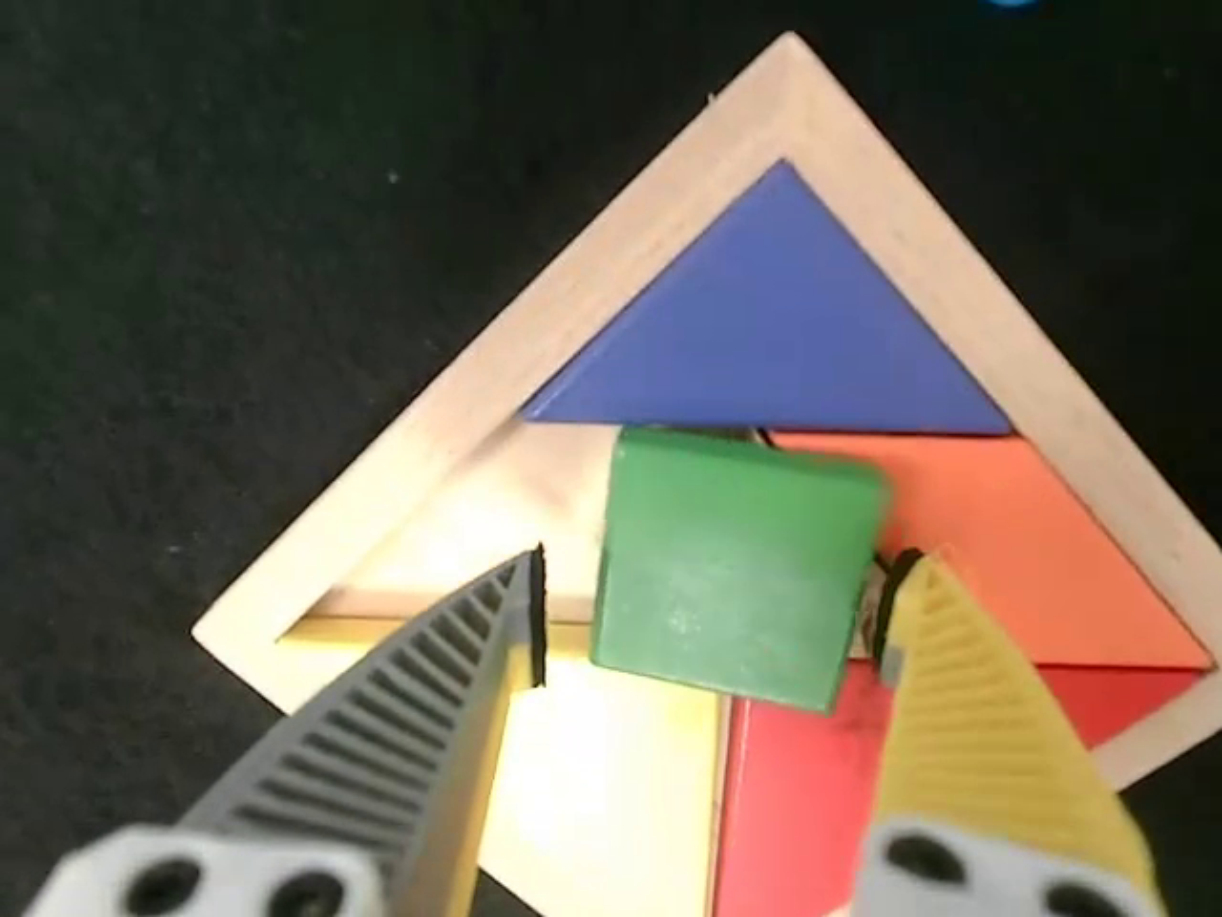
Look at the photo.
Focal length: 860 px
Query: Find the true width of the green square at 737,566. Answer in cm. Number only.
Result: 4.1
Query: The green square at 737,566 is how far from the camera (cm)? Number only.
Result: 13.5
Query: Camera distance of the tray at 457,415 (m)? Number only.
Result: 0.140
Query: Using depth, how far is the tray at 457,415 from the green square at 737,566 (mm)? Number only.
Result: 51
